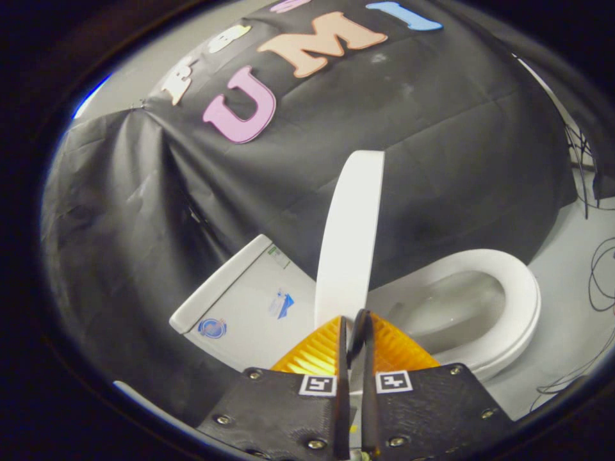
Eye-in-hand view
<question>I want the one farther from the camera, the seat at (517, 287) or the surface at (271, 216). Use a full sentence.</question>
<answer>Between the seat at (517, 287) and the surface at (271, 216), the more distant from the lens is the surface at (271, 216).</answer>
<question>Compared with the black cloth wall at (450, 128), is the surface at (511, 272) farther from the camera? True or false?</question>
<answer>false</answer>
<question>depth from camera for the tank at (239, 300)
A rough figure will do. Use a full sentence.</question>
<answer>Along the camera's viewing axis, the tank at (239, 300) is 35 centimetres out.</answer>
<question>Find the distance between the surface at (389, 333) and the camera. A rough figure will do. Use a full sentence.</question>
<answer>The distance between the lens and the surface at (389, 333) is 10 centimetres.</answer>
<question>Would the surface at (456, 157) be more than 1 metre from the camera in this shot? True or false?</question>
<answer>false</answer>
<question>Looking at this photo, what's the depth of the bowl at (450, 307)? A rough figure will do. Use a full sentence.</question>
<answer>The estimated depth of the bowl at (450, 307) from the camera is 36 centimetres.</answer>
